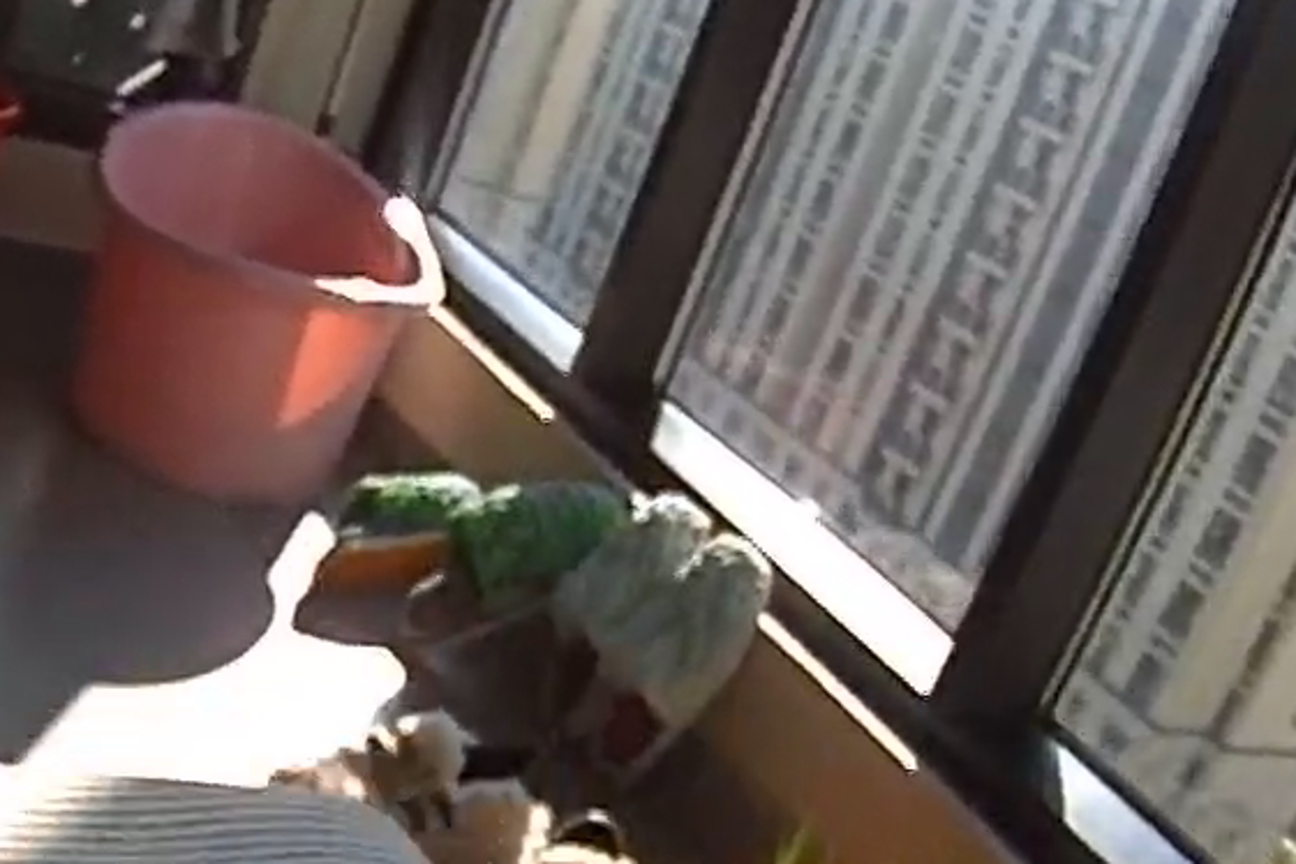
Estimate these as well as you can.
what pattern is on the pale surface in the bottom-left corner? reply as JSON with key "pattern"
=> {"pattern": "stripes"}
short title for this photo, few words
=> Bucket by sunlit windows
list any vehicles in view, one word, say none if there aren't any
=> None
